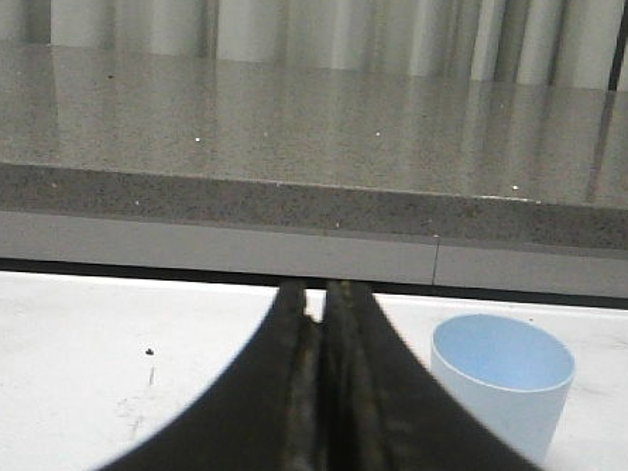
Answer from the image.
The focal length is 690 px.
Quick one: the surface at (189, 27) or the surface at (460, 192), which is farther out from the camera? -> surface at (189, 27)
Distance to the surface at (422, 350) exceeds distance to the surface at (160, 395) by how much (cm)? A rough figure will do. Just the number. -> 7
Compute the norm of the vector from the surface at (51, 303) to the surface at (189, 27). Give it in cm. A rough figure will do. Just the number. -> 71
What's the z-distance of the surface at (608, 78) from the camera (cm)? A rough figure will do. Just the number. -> 117
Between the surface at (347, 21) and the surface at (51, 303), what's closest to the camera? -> surface at (51, 303)
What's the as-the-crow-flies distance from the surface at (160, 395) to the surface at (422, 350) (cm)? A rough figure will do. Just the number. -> 19
